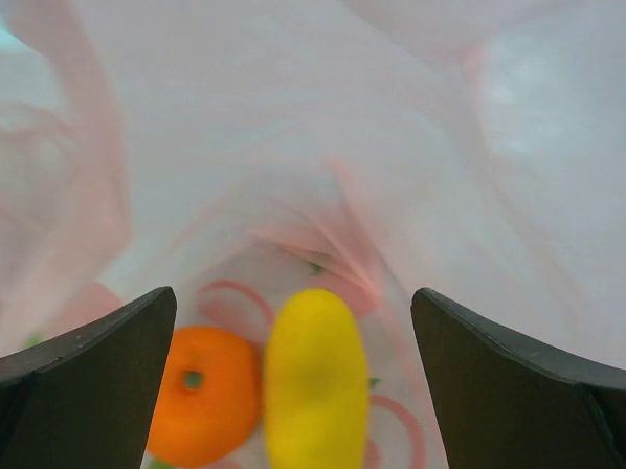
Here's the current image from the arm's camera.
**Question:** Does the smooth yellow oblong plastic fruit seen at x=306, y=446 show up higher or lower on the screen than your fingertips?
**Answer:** lower

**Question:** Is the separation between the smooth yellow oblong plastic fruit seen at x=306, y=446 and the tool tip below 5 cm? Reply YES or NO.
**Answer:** NO

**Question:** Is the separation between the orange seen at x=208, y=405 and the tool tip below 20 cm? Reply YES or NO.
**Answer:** YES

